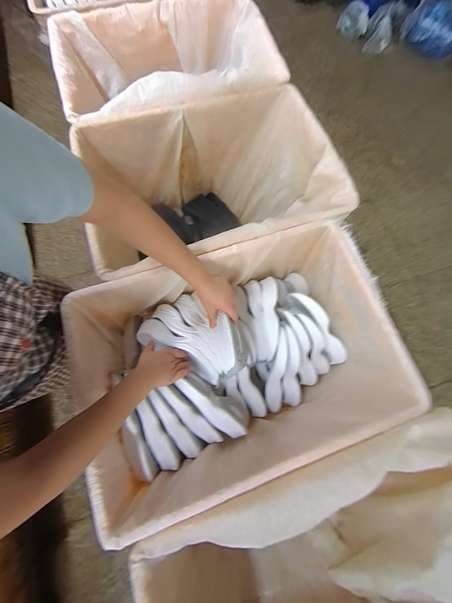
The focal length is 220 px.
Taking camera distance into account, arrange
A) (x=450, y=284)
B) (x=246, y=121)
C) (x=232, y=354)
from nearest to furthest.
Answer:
(x=232, y=354), (x=246, y=121), (x=450, y=284)

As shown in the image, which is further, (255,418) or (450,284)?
(450,284)

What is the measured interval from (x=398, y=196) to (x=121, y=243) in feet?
6.296

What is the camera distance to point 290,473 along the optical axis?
1.276 ft

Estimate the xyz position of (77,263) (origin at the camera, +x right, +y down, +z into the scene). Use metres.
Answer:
(-0.903, -0.230, 1.331)

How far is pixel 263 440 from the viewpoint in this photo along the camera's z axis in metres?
0.499

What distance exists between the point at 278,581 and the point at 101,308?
3.102 feet

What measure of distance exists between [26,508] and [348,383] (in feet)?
2.306

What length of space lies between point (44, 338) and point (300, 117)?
0.885 meters

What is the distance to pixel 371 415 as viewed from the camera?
46.7cm

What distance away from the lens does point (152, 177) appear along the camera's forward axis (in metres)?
0.777

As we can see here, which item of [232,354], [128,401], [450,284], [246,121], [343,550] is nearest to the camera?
[128,401]

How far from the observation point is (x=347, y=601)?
0.610m

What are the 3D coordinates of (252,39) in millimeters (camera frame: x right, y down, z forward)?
(90, -879, 733)

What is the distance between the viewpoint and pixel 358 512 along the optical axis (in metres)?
0.582

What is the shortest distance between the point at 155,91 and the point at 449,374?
6.384 feet

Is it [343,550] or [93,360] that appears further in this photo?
[343,550]

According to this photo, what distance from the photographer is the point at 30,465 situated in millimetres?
281

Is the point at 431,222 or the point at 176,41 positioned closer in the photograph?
the point at 176,41

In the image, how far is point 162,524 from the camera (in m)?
0.370

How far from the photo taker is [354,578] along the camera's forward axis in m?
0.483

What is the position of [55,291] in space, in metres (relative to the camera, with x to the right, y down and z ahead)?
(-0.379, -0.022, 0.487)

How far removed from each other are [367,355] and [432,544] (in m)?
0.358
